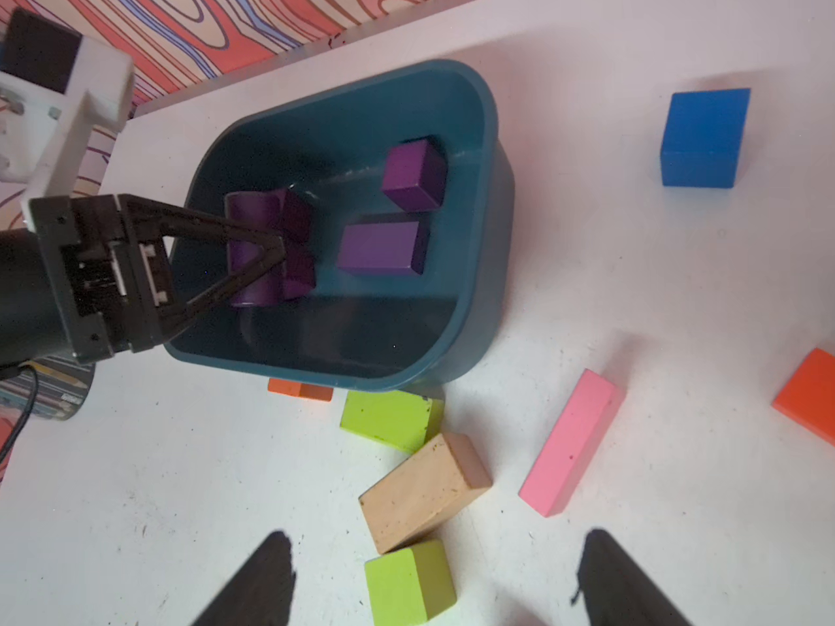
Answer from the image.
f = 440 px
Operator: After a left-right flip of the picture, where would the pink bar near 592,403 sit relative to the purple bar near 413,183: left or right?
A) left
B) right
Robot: A) left
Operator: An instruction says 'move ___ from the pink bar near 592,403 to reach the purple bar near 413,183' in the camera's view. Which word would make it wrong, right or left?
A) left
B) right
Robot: B) right
